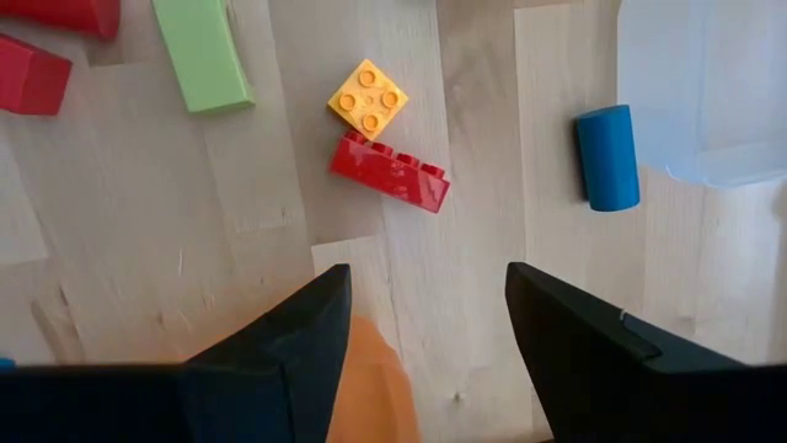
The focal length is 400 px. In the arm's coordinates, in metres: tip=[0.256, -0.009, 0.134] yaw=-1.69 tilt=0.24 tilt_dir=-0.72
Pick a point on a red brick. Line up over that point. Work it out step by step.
Red brick: at (391, 174)
Going straight down, the gripper lands at: (378, 215)
Offset right in the picture ≈ 0.004 m
Offset up in the picture ≈ 0.026 m
Picture right, in the arm's axes = (cos(yaw), sin(yaw)) = (cos(-1.69), sin(-1.69)) = (-0.119, -0.993)
Picture up, in the arm's axes = (-sin(yaw), cos(yaw)) = (0.993, -0.119)
Move = offset right × picture right + offset up × picture up = 0.004 × (-0.119, -0.993) + 0.026 × (0.993, -0.119) = (0.025, -0.007) m
New position = tip + move = (0.256, -0.009) + (0.025, -0.007) = (0.281, -0.016) m
Length of the move = √(0.025² + (-0.007)²) = 0.026 m
Lined up before moving (within 0.02 m)? 0.026 ≥ 0.02, so no
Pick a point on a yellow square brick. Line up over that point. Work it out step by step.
Yellow square brick: at (370, 96)
Going straight down, the gripper lands at: (378, 215)
Offset right in the picture ≈ -0.007 m
Offset up in the picture ≈ 0.067 m
Picture right, in the arm's axes = (cos(yaw), sin(yaw)) = (cos(-1.69), sin(-1.69)) = (-0.119, -0.993)
Picture up, in the arm's axes = (-sin(yaw), cos(yaw)) = (0.993, -0.119)
Move = offset right × picture right + offset up × picture up = -0.007 × (-0.119, -0.993) + 0.067 × (0.993, -0.119) = (0.067, -0.001) m
New position = tip + move = (0.256, -0.009) + (0.067, -0.001) = (0.323, -0.010) m
Length of the move = √(0.067² + (-0.001)²) = 0.067 m
Lined up before moving (within 0.02 m)? 0.067 ≥ 0.02, so no
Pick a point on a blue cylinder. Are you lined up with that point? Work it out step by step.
Blue cylinder: at (609, 156)
Going straight down, the gripper lands at: (378, 215)
Offset right in the picture ≈ 0.138 m
Offset up in the picture ≈ 0.036 m
Picture right, in the arm's axes = (cos(yaw), sin(yaw)) = (cos(-1.69), sin(-1.69)) = (-0.119, -0.993)
Picture up, in the arm's axes = (-sin(yaw), cos(yaw)) = (0.993, -0.119)
Move = offset right × picture right + offset up × picture up = 0.138 × (-0.119, -0.993) + 0.036 × (0.993, -0.119) = (0.019, -0.141) m
New position = tip + move = (0.256, -0.009) + (0.019, -0.141) = (0.275, -0.150) m
Length of the move = √(0.019² + (-0.141)²) = 0.142 m
Lined up (within 0.02 m)? 0.142 ≥ 0.02, so no
